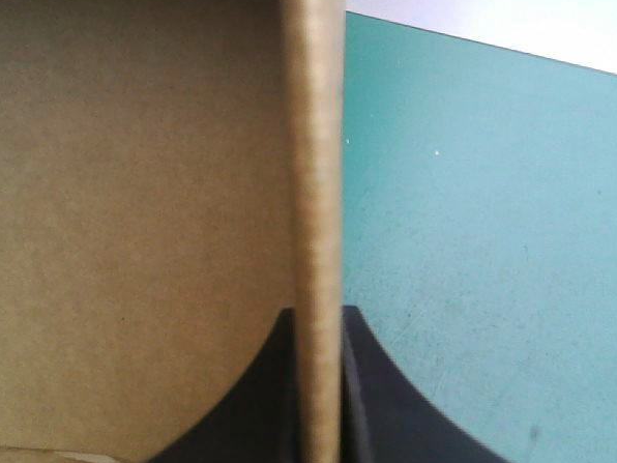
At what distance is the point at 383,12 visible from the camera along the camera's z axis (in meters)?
0.58

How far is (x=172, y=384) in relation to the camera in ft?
0.60

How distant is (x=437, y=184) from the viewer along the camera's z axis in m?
0.48

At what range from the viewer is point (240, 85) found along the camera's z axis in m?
0.16

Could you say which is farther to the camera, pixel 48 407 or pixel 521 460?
pixel 521 460

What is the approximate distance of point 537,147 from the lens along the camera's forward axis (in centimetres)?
48.6

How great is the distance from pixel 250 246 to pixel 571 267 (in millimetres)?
358

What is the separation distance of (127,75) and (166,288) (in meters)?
0.07

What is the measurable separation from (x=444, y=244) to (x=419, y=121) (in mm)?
137

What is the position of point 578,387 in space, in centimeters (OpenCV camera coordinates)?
(20.3, 11.7, 39.2)

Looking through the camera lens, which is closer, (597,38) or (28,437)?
(28,437)

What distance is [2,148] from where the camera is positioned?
0.547 feet

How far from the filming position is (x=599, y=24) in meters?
0.54

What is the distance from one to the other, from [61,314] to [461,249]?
0.35 metres

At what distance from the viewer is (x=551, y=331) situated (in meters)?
0.41

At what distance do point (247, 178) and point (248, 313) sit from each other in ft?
0.15

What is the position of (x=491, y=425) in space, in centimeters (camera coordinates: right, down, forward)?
(13.5, 14.3, 38.8)

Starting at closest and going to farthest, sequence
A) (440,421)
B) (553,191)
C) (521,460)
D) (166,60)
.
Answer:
(440,421), (166,60), (521,460), (553,191)

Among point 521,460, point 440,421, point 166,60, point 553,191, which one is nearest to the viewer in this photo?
point 440,421

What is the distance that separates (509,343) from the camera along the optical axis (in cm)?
41.1

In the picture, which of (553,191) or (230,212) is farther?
(553,191)

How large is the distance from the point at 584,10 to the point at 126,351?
593 millimetres

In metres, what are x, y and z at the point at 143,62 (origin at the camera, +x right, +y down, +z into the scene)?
(-0.051, -0.052, 0.157)
